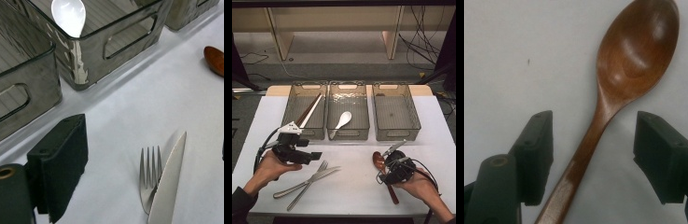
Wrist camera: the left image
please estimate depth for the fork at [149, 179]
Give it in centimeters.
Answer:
19 centimeters.
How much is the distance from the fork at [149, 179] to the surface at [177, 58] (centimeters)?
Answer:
18 centimeters.
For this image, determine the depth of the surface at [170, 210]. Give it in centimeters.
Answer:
18 centimeters.
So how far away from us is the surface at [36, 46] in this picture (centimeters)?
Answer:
19 centimeters.
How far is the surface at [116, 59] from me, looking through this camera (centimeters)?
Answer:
24 centimeters.
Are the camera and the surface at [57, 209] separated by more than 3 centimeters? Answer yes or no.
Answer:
Yes.
